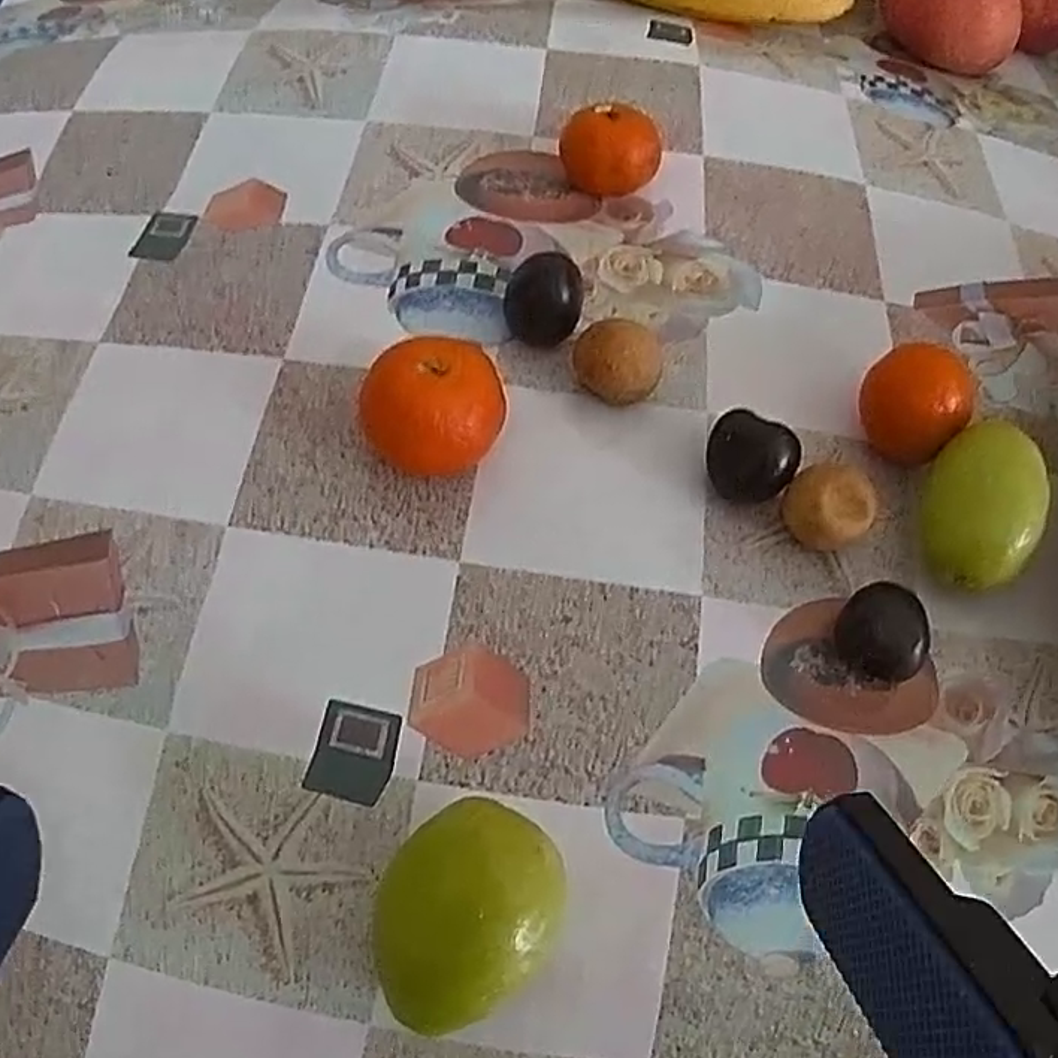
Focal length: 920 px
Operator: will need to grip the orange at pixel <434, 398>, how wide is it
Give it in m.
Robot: 0.039 m, roughly.
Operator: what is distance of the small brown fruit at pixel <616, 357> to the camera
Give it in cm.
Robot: Roughly 25.0 cm from the viewpoint.
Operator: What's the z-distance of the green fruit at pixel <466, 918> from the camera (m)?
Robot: Its depth is about 0.169 m.
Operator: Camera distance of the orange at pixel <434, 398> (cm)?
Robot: It's roughly 23.3 cm from the lens.
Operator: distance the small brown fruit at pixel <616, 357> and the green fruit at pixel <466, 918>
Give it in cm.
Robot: Straight line: 15.5 cm.
